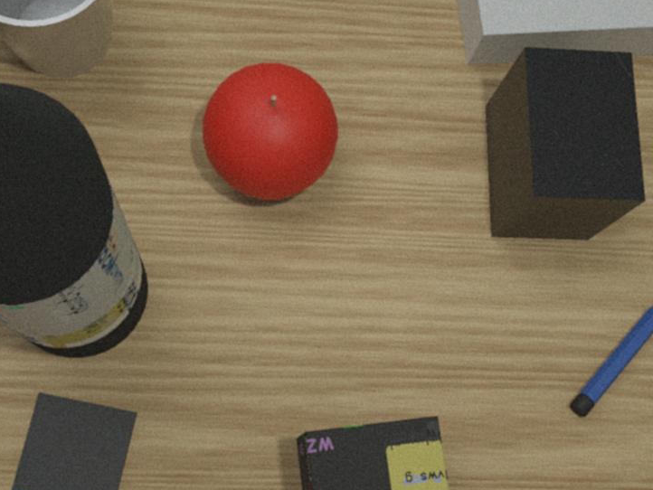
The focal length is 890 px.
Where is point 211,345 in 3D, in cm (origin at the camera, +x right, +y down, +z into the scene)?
(-6.4, 5.6, 49.4)

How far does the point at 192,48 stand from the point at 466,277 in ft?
0.704

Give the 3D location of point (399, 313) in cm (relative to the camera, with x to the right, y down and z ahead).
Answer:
(4.2, 3.9, 51.0)

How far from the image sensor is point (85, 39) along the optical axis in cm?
48.3

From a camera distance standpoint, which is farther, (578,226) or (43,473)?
(578,226)

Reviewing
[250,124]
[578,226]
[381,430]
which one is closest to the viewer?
[381,430]

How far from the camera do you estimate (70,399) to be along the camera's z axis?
0.476 m

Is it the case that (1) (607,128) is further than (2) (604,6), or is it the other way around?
(2) (604,6)

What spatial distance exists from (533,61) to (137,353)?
0.266m

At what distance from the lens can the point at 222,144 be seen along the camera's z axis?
466 millimetres

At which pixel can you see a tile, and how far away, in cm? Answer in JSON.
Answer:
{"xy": [74, 453], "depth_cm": 46.9}

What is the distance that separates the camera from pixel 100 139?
0.518m

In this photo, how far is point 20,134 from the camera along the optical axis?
27.6cm

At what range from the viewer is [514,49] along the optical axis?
541 mm

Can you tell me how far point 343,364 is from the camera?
19.63 inches

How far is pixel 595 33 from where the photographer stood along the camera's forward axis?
1.746 feet

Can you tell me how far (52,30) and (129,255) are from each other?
0.430 feet

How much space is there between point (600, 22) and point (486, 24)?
0.070m

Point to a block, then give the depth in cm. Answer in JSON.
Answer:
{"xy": [563, 145], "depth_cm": 46.2}

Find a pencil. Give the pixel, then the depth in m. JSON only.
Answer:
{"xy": [621, 357], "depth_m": 0.506}
